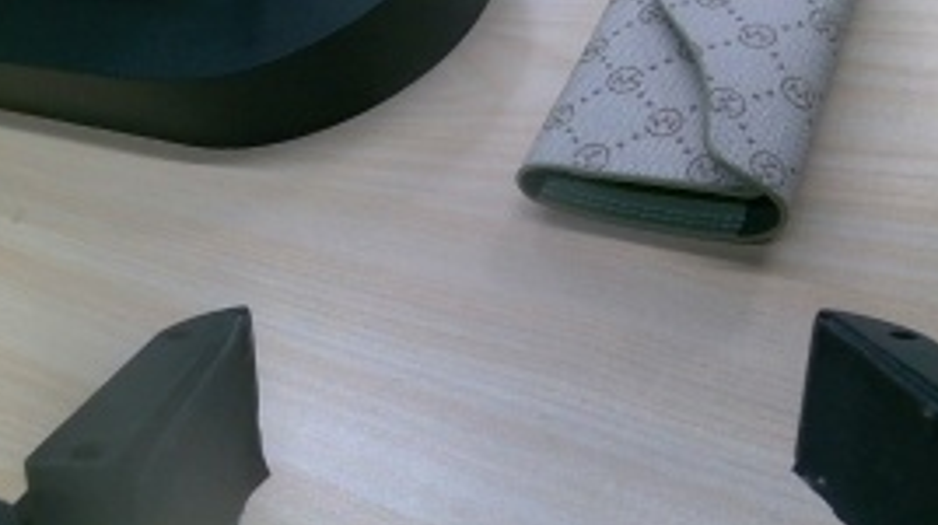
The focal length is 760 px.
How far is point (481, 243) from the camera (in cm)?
19.8
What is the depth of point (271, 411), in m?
0.186
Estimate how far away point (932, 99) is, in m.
0.186
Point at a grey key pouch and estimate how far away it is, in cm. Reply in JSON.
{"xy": [677, 138], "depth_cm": 17.3}
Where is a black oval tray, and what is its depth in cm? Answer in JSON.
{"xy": [211, 15], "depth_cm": 29.7}
